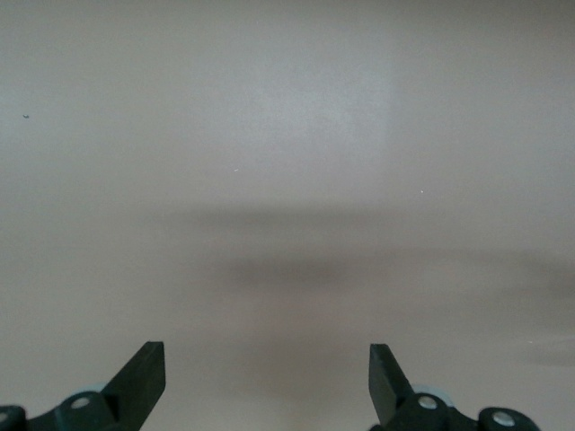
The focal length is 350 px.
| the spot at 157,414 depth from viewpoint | 0.588 m |
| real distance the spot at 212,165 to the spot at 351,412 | 0.465 m |
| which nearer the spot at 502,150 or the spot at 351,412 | the spot at 502,150 |
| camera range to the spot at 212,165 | 0.515 m |
